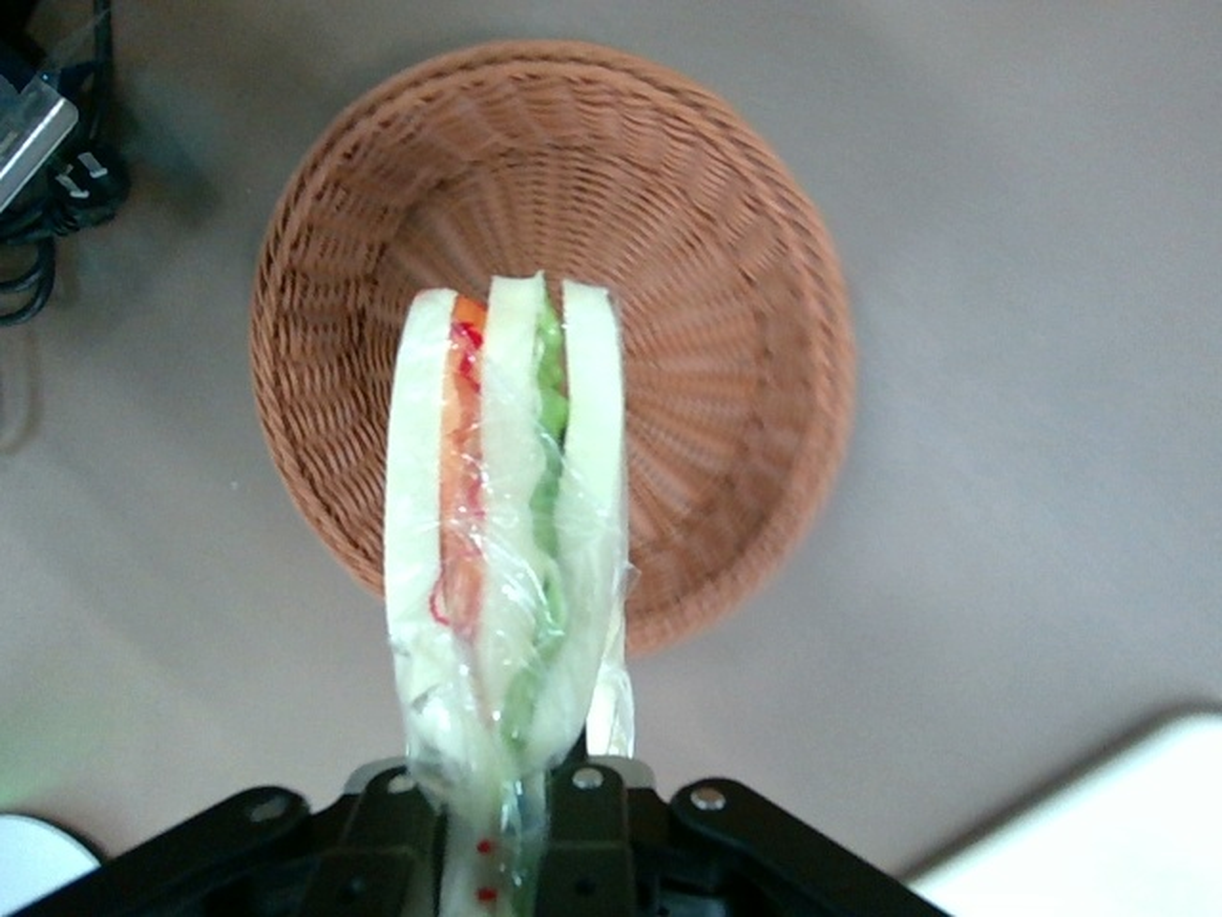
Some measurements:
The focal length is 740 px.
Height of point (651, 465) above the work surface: 1.8 centimetres
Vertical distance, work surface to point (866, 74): 0.0 centimetres
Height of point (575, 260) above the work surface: 1.9 centimetres
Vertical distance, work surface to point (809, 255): 5.5 centimetres
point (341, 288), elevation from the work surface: 2.4 centimetres
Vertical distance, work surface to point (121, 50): 0.0 centimetres
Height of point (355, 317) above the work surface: 1.5 centimetres
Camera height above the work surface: 39.2 centimetres
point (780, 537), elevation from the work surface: 5.9 centimetres
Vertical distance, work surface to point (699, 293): 1.6 centimetres
